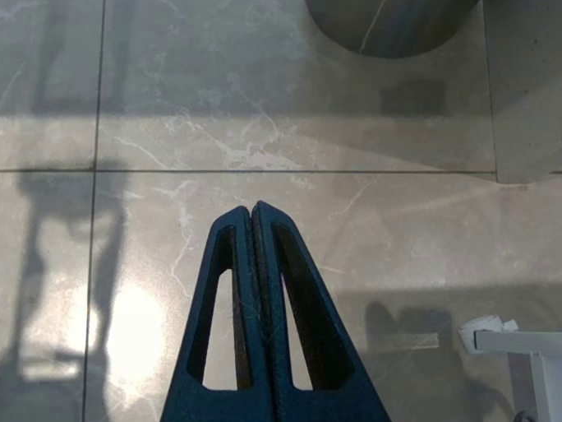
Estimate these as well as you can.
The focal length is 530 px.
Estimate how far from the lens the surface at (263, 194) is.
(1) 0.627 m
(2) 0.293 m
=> (1) 0.627 m
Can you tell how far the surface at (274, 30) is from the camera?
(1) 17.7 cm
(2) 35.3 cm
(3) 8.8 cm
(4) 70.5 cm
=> (4) 70.5 cm
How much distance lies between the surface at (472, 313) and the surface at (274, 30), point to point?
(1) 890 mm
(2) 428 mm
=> (2) 428 mm
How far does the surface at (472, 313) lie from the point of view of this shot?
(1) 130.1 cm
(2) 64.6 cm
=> (2) 64.6 cm
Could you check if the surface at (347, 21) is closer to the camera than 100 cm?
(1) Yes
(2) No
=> (1) Yes
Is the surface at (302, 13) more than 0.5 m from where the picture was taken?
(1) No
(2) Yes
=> (2) Yes
